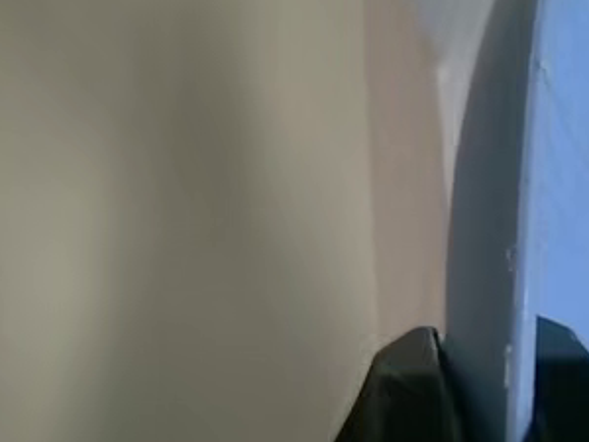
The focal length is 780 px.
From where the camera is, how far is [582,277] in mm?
110

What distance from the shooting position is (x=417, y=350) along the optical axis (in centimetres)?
7.8

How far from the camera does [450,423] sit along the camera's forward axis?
0.218ft

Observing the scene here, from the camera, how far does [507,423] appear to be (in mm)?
66

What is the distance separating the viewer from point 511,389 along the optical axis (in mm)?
67

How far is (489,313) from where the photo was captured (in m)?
0.072

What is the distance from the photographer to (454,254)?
8.2 cm

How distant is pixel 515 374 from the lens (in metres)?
0.067

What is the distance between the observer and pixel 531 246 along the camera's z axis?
7.1 centimetres
